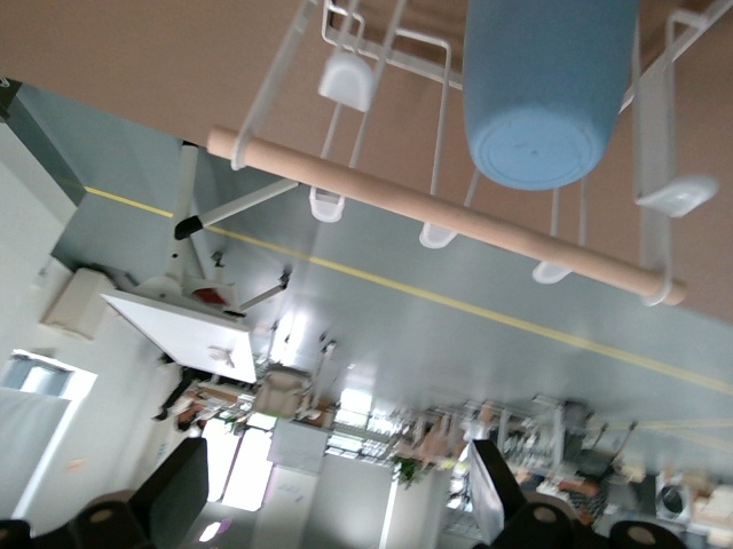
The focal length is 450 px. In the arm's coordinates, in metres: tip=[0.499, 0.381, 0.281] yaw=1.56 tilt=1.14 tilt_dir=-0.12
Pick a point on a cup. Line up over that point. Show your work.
Cup: pixel (549, 98)
Where the gripper would land: above the picture
Error right in the picture ≈ 0.050 m
Error up in the picture ≈ 0.041 m (measured parallel to the ground, though from here the point appears below the landing spot)
Picture right, in the arm's axes = (cos(yaw), sin(yaw)) = (cos(1.56), sin(1.56)) = (0.011, 1.000)
Picture up, in the arm's axes = (-sin(yaw), cos(yaw)) = (-1.000, 0.011)
Move = error right × picture right + error up × picture up = 0.050 × (0.011, 1.000) + 0.041 × (-1.000, 0.011) = (-0.040, 0.050) m
Goal = tip + move = (0.499, 0.381) + (-0.040, 0.050) = (0.459, 0.431) m
Distance to move = √((-0.040)² + 0.050²) = 0.064 m
Lined up before the move (within 0.02 m)? 0.064 ≥ 0.02, so no
